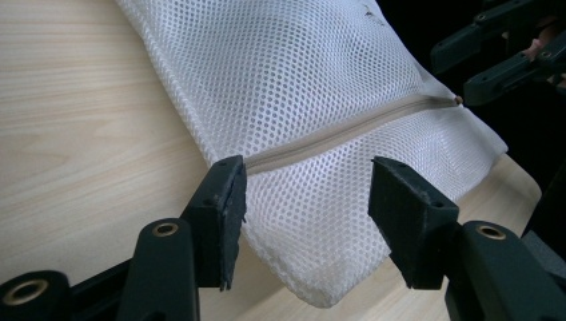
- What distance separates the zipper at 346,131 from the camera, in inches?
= 7.6
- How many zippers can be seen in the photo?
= One
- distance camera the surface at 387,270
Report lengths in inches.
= 8.2
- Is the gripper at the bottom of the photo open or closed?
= Open
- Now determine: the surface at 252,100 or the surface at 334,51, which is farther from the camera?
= surface at 334,51
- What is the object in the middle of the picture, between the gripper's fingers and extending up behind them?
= A white mesh bag
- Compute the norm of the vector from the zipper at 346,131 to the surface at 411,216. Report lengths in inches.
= 4.7
